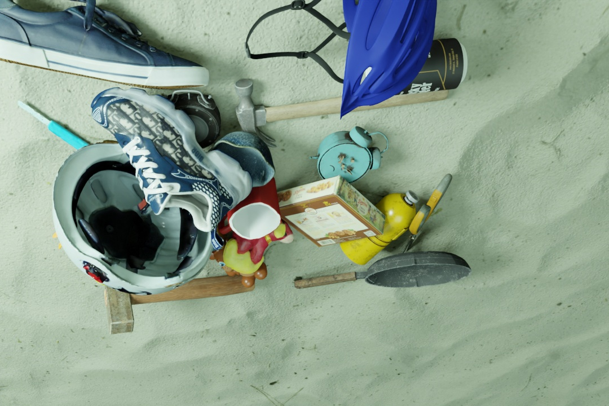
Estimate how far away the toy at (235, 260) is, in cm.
100.7
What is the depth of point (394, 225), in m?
0.924
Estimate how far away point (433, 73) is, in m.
0.710
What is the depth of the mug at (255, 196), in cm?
88.9
